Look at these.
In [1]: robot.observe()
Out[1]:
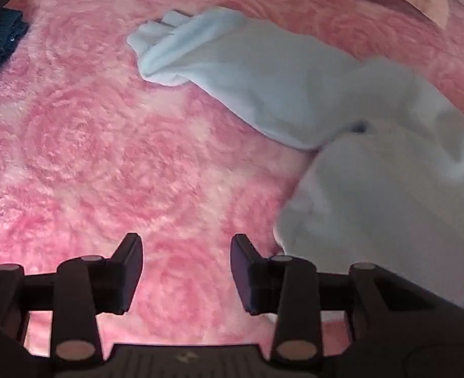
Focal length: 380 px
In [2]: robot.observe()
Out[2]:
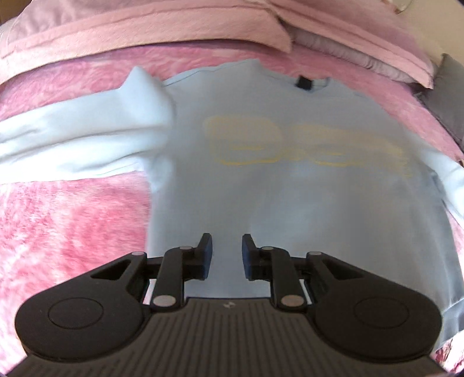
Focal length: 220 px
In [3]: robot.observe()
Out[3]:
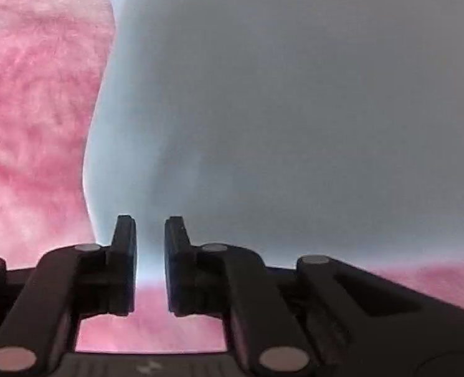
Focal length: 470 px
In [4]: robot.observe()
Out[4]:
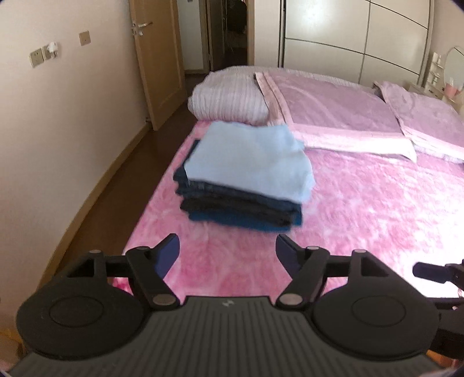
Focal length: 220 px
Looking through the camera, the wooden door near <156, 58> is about 1693 millimeters away.
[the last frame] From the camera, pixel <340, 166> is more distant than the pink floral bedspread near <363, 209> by 156 millimeters.
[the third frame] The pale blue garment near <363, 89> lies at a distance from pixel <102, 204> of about 155 millimeters.
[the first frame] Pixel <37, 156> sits 370 millimeters from the camera.
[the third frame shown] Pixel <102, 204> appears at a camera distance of 207 millimeters.
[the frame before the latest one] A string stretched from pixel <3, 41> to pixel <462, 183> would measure 289 millimeters.
